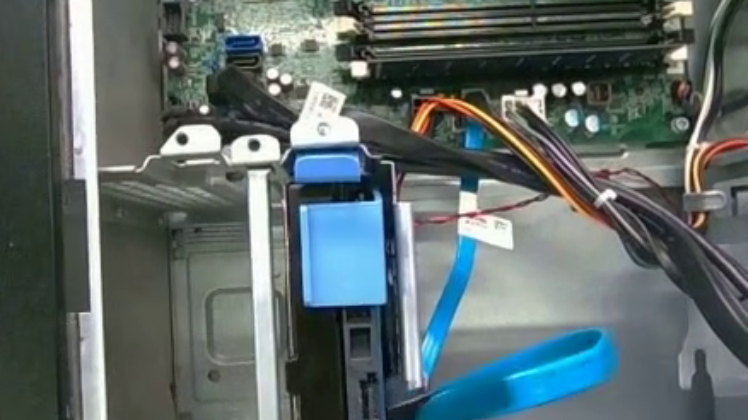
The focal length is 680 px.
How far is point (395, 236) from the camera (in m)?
0.183
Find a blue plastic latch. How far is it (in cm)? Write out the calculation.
Location: (344, 272)
Edges: (340, 204), (345, 306)
Apparent span = √((345 − 340)² + (306 − 204)²) = 102 px
Real span ≈ 2.6 cm
Depth = focal length × real span ÷ apparent span = 680 × 2.6 ÷ 102 = 17.3 cm
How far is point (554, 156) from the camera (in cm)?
26.2
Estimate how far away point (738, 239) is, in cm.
26.5
